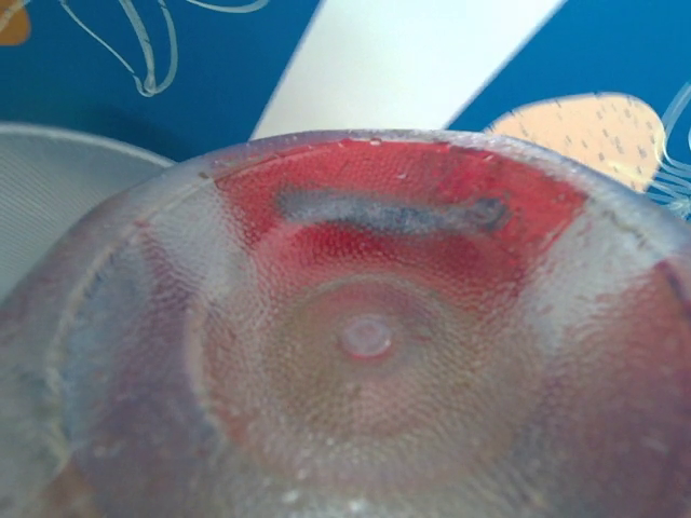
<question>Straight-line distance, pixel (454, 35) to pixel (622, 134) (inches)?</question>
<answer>6.3 in.</answer>
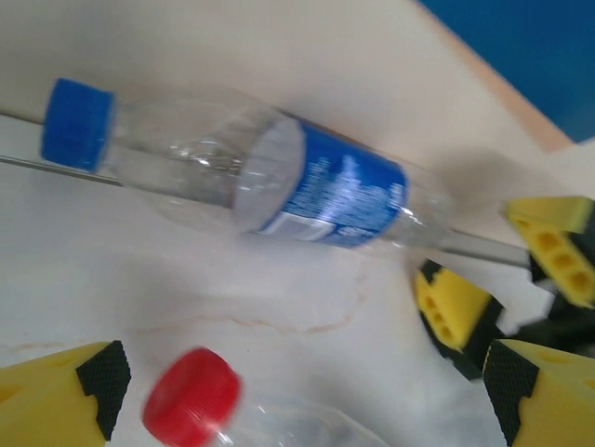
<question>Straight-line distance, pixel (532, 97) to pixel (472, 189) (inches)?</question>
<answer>4.6 in.</answer>
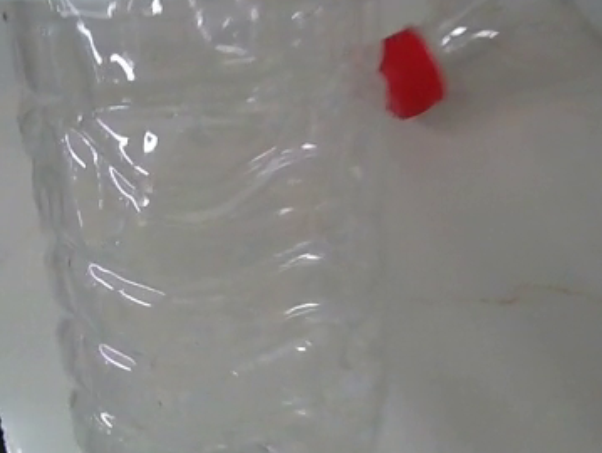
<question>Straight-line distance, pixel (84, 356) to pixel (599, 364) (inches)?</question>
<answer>7.6 in.</answer>
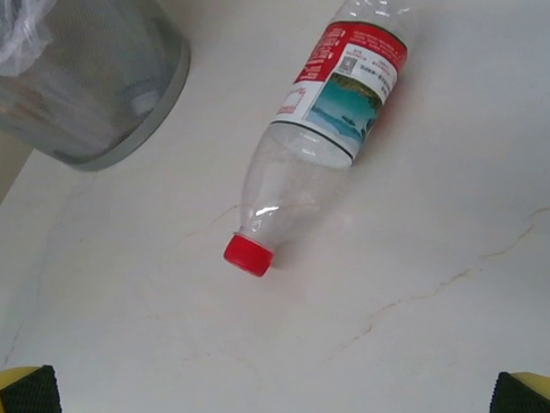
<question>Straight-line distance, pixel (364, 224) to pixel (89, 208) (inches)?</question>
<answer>12.7 in.</answer>
